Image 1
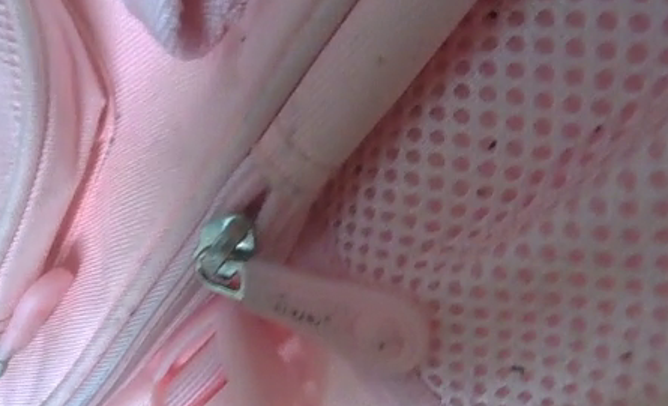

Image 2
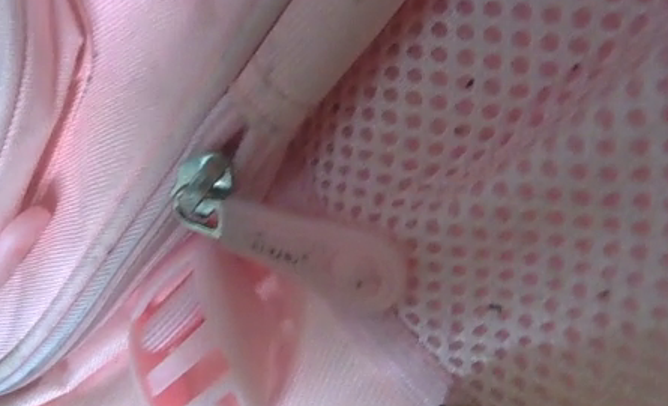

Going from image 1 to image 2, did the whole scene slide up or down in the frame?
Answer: up
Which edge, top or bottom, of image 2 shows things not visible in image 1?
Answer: bottom
